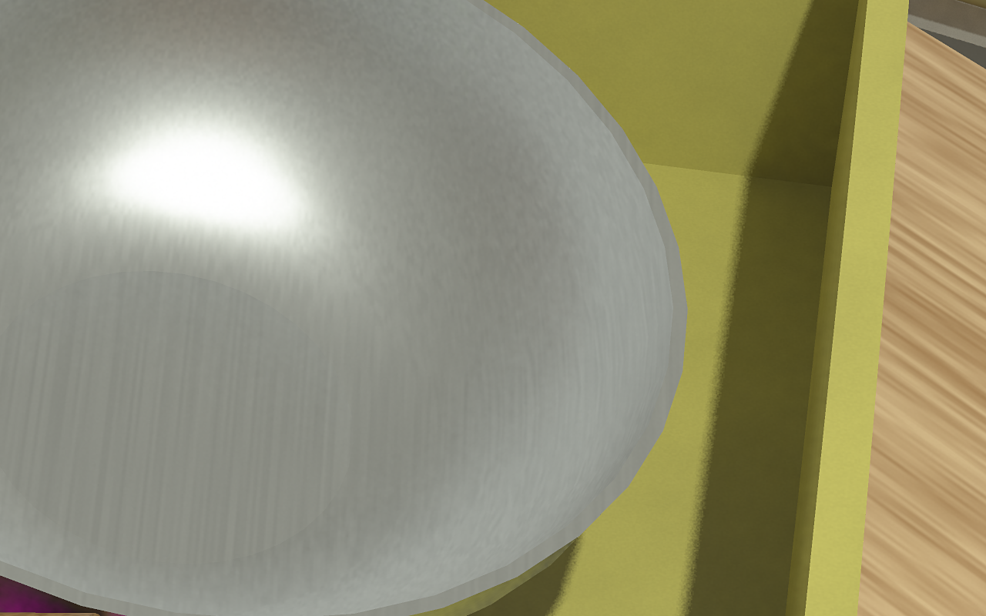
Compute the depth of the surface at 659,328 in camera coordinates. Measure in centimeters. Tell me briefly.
Estimated at 66.4 centimeters.
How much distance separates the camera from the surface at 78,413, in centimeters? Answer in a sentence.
It's roughly 68.3 centimeters from the lens.
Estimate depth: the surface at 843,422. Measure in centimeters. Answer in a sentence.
The surface at 843,422 sits about 60.6 centimeters away.
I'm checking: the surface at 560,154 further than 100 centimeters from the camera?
No
